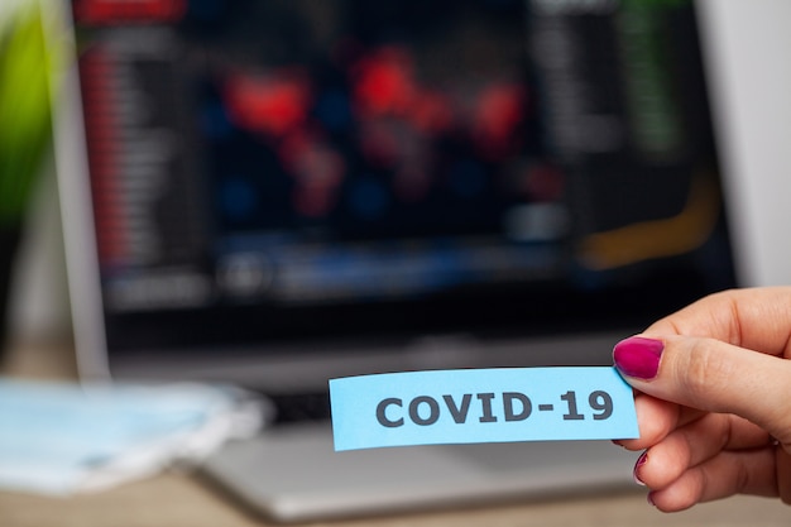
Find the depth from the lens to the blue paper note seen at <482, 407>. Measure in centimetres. 36.9
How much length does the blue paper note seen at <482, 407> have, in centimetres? 7.4
